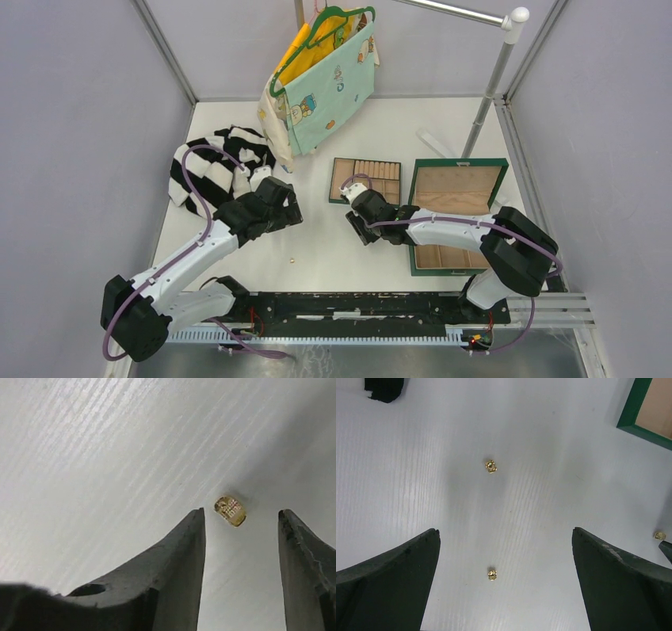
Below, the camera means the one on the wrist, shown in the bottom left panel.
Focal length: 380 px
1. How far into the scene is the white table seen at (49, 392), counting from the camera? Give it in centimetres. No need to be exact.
around 17 centimetres
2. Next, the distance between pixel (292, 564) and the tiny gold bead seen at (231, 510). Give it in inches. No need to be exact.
around 3 inches
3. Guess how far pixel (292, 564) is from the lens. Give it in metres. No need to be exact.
around 0.10 metres
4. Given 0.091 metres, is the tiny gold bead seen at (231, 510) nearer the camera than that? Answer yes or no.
no
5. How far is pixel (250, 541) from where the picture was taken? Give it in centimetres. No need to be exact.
around 17 centimetres
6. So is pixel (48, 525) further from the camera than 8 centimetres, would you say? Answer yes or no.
yes
